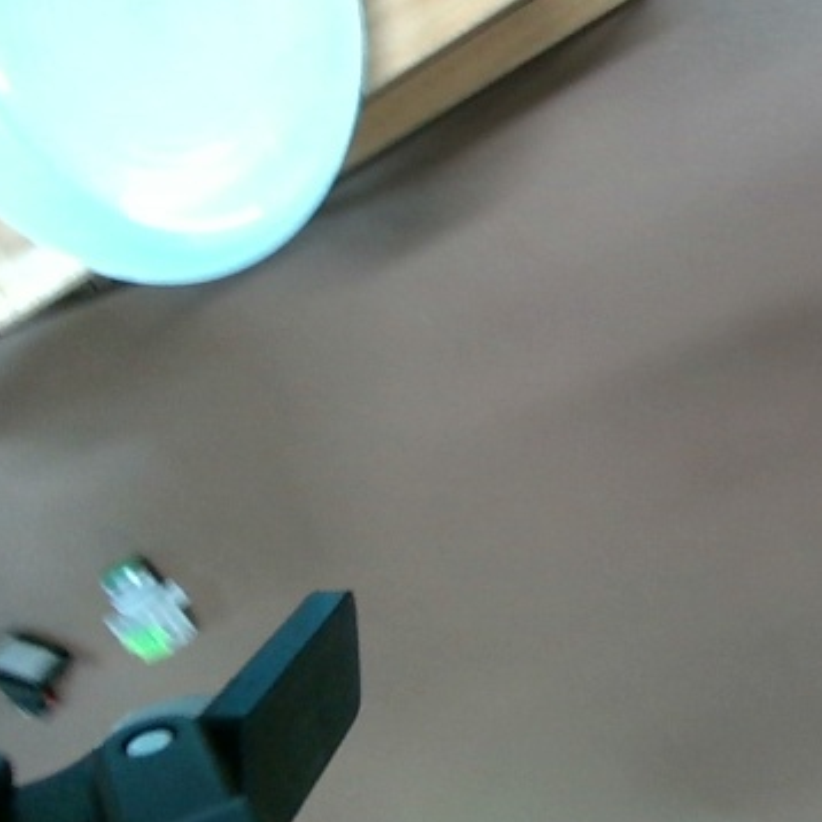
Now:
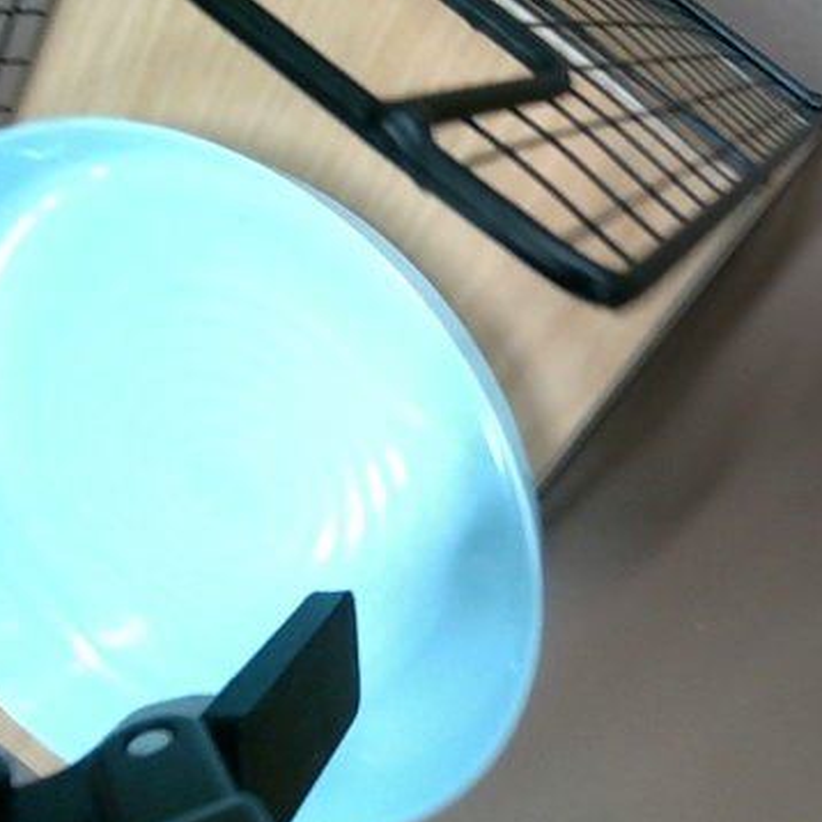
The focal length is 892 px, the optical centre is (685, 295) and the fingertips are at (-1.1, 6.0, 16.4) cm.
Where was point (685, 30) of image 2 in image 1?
out of view
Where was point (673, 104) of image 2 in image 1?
out of view
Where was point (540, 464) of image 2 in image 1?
[370, 82]
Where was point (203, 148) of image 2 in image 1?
out of view
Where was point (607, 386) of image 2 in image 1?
[429, 51]
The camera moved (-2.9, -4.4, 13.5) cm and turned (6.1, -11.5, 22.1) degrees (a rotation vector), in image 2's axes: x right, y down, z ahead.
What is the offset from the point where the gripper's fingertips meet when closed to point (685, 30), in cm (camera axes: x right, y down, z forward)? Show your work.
Match in image 1: out of view, so can't triangulate
Depth ≈ 27.4 cm
Right of the camera = (x − centre x) × depth / focal length = (685 − 685) × 27.4 / 892 = 0.0 cm
Down from the camera = (y − centre y) × depth / focal length = (30 − 295) × 27.4 / 892 = -8.1 cm
From the fingertips = (right, down, depth) − fingertips = (0.0, -8.1, 27.4) − (-1.1, 6.0, 16.4) = (1.1, -14.1, 11.0) cm
Between the fingers? no
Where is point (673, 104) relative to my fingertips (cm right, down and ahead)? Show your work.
Match in image 1: out of view, so can't triangulate
Depth ≈ 18.1 cm
Right of the camera = (x − centre x) × depth / focal length = (673 − 685) × 18.1 / 892 = -0.2 cm
Down from the camera = (y − centre y) × depth / focal length = (104 − 295) × 18.1 / 892 = -3.9 cm
From the fingertips = (right, down, depth) − fingertips = (-0.2, -3.9, 18.1) − (-1.1, 6.0, 16.4) = (0.9, -9.9, 1.7) cm
Between the fingers? no
